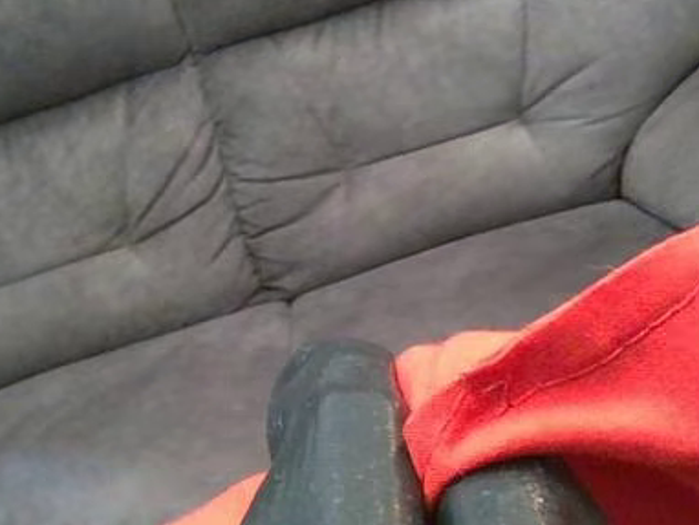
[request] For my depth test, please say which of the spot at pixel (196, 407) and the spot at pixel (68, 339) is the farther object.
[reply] The spot at pixel (68, 339).
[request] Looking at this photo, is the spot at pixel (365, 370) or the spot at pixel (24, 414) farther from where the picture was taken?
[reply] The spot at pixel (24, 414).
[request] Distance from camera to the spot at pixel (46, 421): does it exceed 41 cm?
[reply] Yes.
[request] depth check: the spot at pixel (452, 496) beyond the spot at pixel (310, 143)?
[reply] No.
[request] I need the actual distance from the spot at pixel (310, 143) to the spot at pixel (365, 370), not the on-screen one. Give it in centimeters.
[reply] 85.3 cm.
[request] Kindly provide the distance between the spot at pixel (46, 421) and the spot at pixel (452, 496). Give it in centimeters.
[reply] 82.0 cm.
